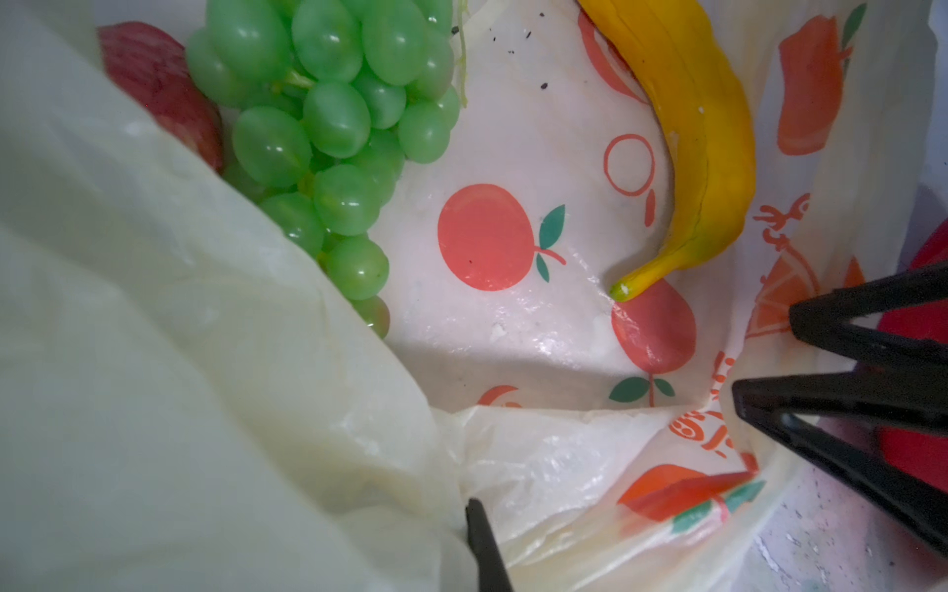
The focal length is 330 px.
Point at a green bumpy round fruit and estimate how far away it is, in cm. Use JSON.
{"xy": [271, 142], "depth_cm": 8.5}
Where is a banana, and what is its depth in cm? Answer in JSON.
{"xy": [659, 33], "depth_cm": 14.5}
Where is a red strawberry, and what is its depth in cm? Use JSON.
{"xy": [143, 56], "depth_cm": 9.3}
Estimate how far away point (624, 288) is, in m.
0.148
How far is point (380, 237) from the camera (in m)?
0.131
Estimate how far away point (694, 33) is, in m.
0.143
